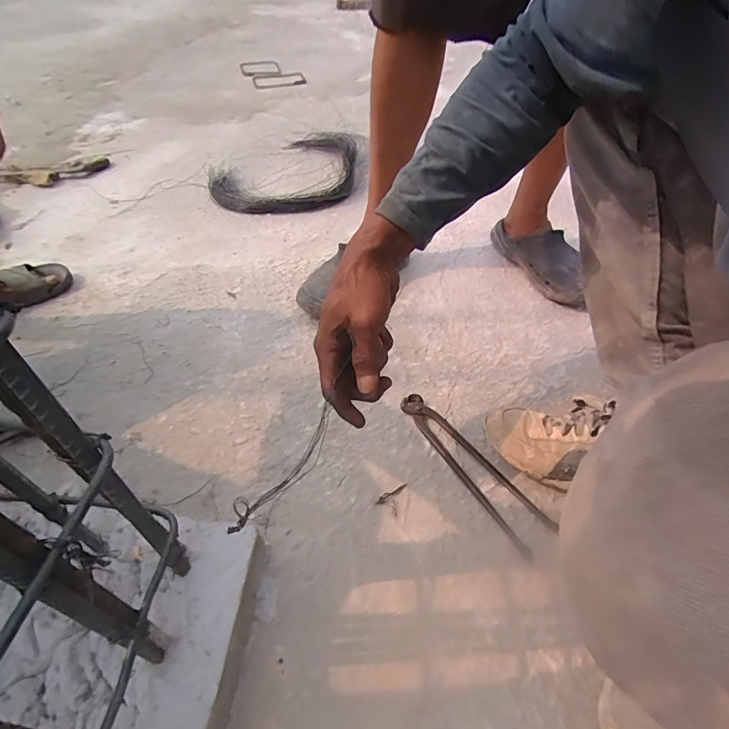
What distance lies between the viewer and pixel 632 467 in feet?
0.407

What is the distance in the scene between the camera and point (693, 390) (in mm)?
117

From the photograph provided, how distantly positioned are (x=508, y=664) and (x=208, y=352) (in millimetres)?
583

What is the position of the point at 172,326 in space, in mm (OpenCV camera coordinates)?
(-342, -69, 771)

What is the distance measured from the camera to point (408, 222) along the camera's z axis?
0.394 m

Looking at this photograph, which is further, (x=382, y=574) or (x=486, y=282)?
(x=486, y=282)

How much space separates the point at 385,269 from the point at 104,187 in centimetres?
118.5

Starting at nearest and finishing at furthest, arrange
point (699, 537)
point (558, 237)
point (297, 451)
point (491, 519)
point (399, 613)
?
point (699, 537)
point (399, 613)
point (491, 519)
point (297, 451)
point (558, 237)

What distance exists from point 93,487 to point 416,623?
327mm

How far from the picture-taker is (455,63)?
0.623 m

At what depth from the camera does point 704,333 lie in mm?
407

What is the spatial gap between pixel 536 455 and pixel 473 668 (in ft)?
0.725

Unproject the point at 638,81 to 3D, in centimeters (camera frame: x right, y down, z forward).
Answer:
(18.1, -18.8, 28.6)

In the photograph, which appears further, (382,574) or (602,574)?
(382,574)

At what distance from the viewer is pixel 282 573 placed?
0.462 meters

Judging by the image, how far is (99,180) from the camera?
49.30 inches

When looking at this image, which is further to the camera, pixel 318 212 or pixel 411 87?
pixel 318 212

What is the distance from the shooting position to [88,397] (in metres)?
0.648

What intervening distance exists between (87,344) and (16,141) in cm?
128.2

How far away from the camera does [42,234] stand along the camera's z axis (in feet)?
3.339

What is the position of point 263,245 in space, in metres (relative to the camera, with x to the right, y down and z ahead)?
(-0.222, -0.259, 0.945)

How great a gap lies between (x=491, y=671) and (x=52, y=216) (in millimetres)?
1317

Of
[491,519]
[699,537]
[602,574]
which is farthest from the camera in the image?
[491,519]
